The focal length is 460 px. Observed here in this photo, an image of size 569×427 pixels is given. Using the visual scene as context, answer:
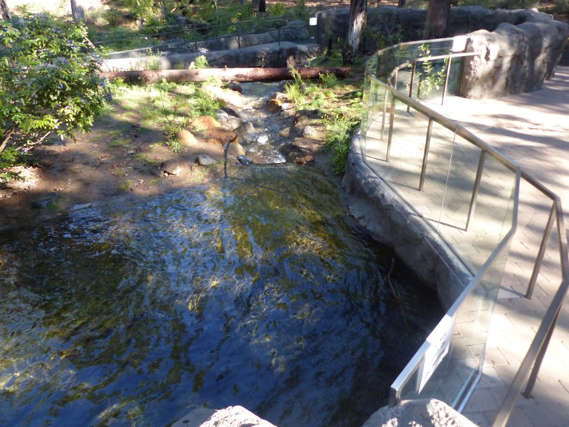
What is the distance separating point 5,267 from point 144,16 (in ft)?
74.6

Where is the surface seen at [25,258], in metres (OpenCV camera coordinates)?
(-3.88, 0.67, 6.86)

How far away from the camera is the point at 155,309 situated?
5.77m

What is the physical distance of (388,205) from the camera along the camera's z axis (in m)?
6.85

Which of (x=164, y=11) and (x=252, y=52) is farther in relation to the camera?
(x=164, y=11)

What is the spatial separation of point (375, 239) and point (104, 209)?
4.82m

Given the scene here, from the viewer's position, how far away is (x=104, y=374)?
485cm

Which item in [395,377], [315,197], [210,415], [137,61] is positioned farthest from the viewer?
[137,61]

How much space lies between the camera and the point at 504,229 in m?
4.38

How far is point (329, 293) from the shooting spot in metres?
6.06

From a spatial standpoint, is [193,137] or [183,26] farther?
[183,26]

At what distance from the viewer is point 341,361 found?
5.06 metres

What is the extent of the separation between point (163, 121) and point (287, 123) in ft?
10.3

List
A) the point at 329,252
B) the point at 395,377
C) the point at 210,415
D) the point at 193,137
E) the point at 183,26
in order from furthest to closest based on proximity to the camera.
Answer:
1. the point at 183,26
2. the point at 193,137
3. the point at 329,252
4. the point at 395,377
5. the point at 210,415

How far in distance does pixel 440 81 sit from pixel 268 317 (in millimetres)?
7427

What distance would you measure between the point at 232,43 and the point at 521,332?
19458 mm

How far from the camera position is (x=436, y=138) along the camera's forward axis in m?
5.69

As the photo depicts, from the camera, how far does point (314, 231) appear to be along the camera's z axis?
738 centimetres

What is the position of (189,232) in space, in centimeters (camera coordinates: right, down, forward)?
(-156, 30, 749)

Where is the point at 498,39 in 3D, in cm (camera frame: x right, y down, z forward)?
(477, -389, 1014)

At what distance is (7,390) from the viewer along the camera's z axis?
4.68m

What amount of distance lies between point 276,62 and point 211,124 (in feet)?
28.7

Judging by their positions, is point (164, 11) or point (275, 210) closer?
point (275, 210)
